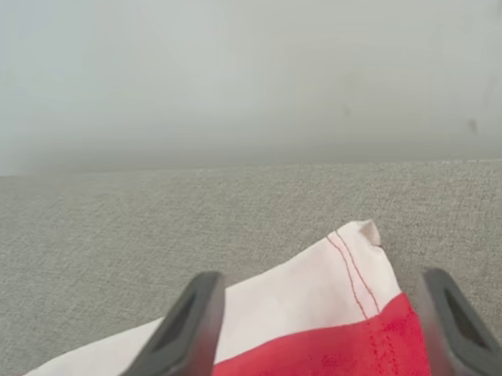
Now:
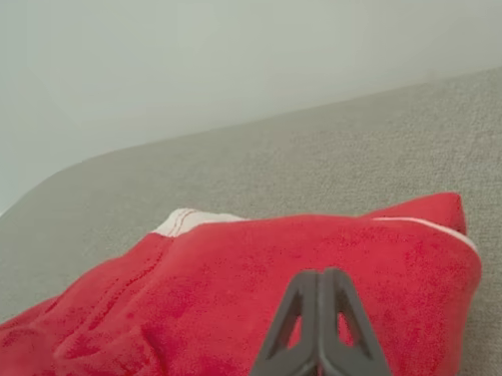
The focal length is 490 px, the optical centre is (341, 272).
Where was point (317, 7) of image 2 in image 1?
[184, 16]
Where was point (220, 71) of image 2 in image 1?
[72, 84]
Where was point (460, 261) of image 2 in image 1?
moved
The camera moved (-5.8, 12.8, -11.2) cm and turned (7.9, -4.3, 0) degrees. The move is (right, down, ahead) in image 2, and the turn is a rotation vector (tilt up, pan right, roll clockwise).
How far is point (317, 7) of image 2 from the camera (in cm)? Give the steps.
In image 1: (184, 16)
Lens distortion: small
Corrected for the turn = (184, 16) rotated by (-7.9, 4.3, 0) degrees = (232, 101)
Shift in y = 101 − 7 = 94 px
Pixels from centre = 101 − 272 = -171 px
Depth = (focal length × move down − pixels from centre × move ahead) / shift = (490 × 12.8 − (-171) × (-11.2)) / 94 = (6272 − 1915.2) / 94 = 4356.8 / 94 = 46.3 cm
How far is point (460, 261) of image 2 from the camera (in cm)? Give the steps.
In image 1: it moved, so can't triangulate
Estimated depth ≈ 14.4 cm
